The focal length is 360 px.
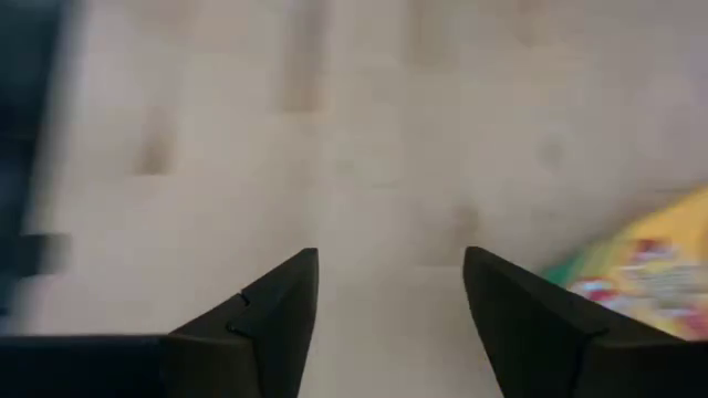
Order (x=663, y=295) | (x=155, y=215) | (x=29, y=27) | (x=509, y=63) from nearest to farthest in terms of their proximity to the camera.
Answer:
(x=663, y=295) < (x=509, y=63) < (x=155, y=215) < (x=29, y=27)

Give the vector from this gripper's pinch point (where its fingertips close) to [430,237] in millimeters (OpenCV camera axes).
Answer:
(22, -2, 47)

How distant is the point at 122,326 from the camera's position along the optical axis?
0.186 m

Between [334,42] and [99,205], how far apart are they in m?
0.161

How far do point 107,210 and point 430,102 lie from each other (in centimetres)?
18.6

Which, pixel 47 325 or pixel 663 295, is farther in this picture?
pixel 47 325

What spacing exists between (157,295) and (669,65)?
258 millimetres

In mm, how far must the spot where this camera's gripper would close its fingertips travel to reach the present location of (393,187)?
60

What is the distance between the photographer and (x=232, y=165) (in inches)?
7.26

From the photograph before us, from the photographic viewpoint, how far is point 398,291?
0.513 ft

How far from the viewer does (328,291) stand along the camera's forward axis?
0.164 meters

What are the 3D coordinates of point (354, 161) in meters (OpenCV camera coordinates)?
(-0.001, -0.018, 0.169)

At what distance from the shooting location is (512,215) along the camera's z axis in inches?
5.90

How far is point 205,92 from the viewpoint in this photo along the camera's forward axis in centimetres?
19.5

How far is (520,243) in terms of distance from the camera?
0.148 meters

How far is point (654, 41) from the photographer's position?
14.7cm

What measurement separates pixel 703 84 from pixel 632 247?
0.071 m

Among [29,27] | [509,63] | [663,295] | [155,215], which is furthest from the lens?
[29,27]

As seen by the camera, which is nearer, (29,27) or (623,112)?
(623,112)

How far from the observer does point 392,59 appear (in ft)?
0.567

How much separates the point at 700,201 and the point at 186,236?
0.745ft

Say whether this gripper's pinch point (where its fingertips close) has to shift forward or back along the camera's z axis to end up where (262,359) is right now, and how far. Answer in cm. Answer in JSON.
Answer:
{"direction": "back", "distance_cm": 4.9}

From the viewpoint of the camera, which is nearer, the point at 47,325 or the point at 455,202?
the point at 455,202

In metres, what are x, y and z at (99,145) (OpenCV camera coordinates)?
(-0.151, -0.032, 0.207)

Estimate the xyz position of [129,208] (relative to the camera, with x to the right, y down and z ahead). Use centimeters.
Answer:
(-12.5, 0.4, 19.5)

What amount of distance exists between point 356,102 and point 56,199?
18.7cm

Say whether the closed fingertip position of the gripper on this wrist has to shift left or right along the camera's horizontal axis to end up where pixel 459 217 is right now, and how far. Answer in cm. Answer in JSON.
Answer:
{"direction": "right", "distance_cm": 3.5}
